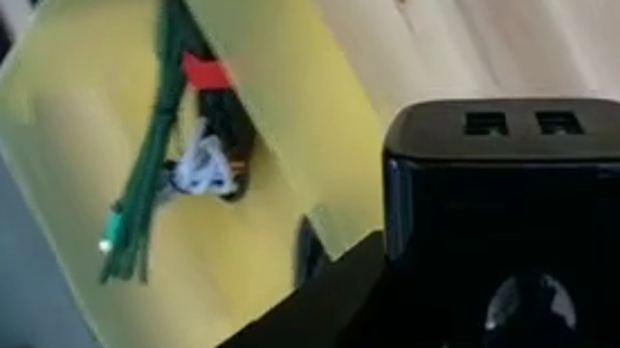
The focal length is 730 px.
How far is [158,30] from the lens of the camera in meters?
0.38

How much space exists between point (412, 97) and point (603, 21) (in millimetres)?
91

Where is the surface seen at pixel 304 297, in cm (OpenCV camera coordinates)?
(0.0, 1.4, 8.5)

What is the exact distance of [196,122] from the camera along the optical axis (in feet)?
1.14

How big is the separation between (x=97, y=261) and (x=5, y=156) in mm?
74

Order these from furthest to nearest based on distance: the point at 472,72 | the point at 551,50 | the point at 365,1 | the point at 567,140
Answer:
the point at 365,1 → the point at 472,72 → the point at 551,50 → the point at 567,140

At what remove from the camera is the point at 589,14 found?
9.45 inches

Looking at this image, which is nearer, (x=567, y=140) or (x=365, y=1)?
(x=567, y=140)

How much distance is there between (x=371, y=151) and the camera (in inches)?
11.96

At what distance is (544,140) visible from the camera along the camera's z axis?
0.242 ft

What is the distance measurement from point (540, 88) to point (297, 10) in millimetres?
114

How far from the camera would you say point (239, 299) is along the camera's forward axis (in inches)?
16.66

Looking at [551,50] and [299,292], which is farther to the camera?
[551,50]

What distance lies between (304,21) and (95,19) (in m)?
0.12

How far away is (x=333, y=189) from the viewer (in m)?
0.28

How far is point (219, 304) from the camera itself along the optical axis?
17.08 inches

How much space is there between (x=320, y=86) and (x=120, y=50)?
163 millimetres

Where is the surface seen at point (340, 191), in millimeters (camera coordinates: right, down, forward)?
(13, 7, 278)

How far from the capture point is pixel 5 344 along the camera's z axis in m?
2.91

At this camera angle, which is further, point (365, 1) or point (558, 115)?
point (365, 1)

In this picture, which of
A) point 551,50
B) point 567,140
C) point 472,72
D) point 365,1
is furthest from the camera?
point 365,1

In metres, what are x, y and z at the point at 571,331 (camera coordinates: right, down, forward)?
(0.026, 0.016, 0.071)
